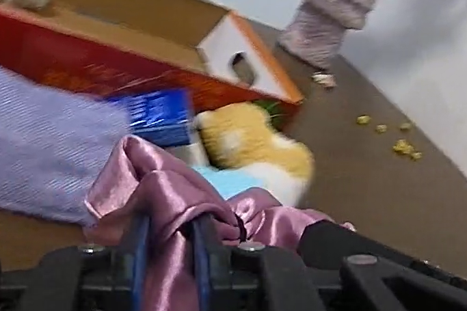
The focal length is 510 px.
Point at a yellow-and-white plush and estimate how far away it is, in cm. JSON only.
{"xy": [258, 146], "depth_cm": 41.4}
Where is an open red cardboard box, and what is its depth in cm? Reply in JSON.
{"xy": [107, 54], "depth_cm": 40.8}
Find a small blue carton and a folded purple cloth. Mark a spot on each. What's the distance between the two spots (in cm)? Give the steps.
Small blue carton: at (157, 115), depth ≈ 39.0 cm
Folded purple cloth: at (17, 141), depth ≈ 30.2 cm
Gap across the image ≈ 8.4 cm
Depth gap = 39.0 - 30.2 = 8.8 cm
Total distance = sqrt(gap across the image^2 + depth gap^2) = sqrt(8.4^2 + 8.8^2) = 12.2 cm
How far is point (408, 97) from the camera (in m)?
0.931
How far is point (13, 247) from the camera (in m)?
0.279
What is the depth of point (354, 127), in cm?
71.4
